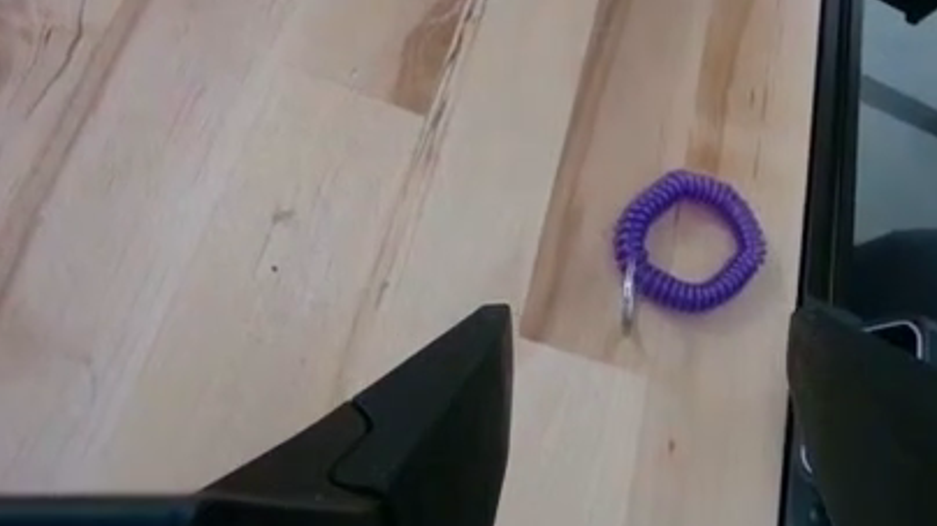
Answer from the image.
Gripper pointing at the purple coil at 680,295 with under 2 cm of offset from its axis? (yes/no)

No.

Along the approach vector, what's the offset from the TCP to the purple coil at 680,295 (centimeters)?

11.7 cm forward.

